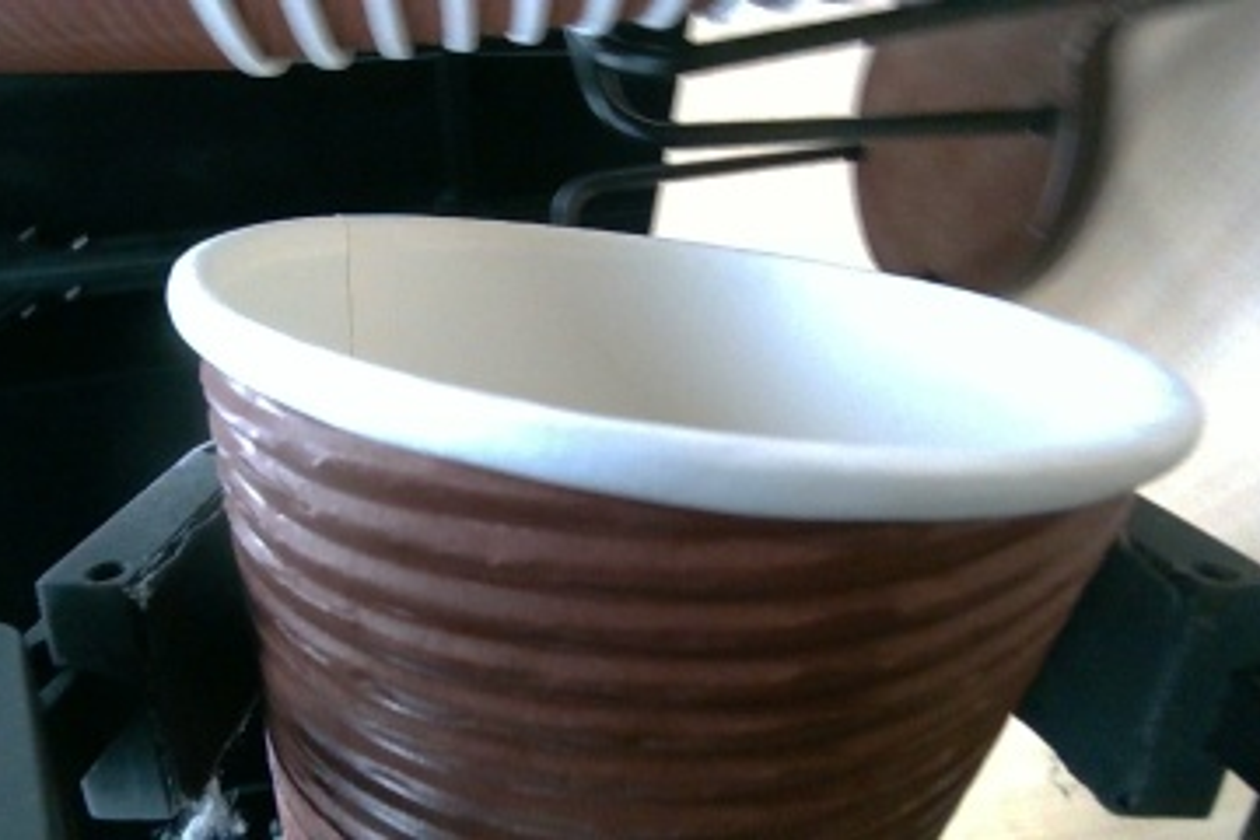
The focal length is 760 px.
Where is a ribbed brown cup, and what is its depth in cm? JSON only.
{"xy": [572, 663], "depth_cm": 5.0}
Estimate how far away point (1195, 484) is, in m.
0.178
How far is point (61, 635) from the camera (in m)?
0.064
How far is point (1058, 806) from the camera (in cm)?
23.5
